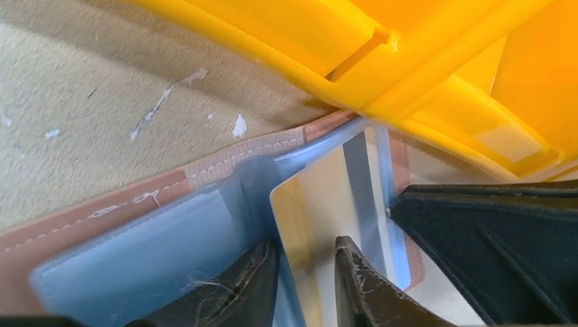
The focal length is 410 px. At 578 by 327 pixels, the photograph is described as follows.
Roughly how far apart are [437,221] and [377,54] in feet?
0.28

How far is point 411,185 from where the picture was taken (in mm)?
181

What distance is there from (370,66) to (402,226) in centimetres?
8.6

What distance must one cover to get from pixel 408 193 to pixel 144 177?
0.10 metres

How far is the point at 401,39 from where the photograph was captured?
0.11 m

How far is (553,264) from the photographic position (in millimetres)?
139

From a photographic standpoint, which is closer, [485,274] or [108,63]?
[108,63]

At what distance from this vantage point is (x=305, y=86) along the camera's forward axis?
118 mm

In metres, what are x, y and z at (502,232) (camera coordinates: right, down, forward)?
(0.081, 0.026, 0.149)

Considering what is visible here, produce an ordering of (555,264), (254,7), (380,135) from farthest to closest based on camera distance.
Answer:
(380,135) → (555,264) → (254,7)

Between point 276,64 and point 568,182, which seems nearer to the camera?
point 276,64

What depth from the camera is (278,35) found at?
0.335ft

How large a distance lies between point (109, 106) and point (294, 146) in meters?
0.06

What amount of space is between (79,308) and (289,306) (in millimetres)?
73

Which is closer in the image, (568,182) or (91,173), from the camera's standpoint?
(91,173)

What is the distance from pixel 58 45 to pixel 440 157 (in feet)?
0.55

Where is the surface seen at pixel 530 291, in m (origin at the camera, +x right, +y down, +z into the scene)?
(0.090, 0.048, 0.145)

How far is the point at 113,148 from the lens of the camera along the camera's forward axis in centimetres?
12.0

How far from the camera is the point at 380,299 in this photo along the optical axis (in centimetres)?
8.4

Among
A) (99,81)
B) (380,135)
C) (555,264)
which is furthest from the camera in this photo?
(380,135)

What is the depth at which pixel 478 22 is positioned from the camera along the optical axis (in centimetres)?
10.1

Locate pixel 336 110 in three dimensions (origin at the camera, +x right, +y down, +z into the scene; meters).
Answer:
(0.019, -0.021, 0.162)

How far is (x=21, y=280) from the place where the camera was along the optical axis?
4.46 inches
